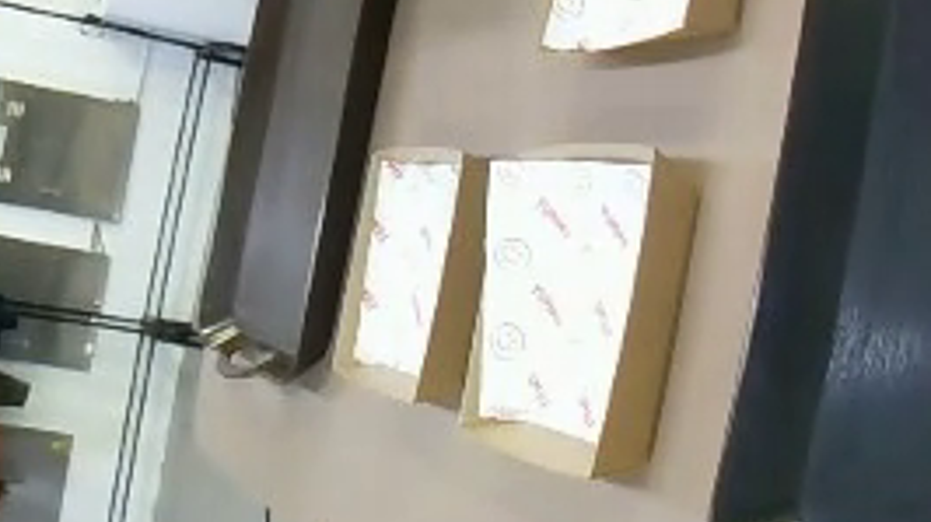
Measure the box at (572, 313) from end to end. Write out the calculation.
Real size ≈ 15.0 cm
Opposite edges: (546, 467), (601, 149)
Size in the image = √((601 - 546)² + (467 - 149)²) = 323 px
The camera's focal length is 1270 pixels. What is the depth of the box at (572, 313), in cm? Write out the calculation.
Distance = focal length · real size / size in the image = 1270 · 15.0 / 323 = 59.0 cm
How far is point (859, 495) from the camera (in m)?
0.418
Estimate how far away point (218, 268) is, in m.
1.144
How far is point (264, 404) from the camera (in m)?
1.026
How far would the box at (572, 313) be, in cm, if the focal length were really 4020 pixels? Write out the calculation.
Distance = focal length · real size / size in the image = 4020 · 15.0 / 323 = 186.7 cm
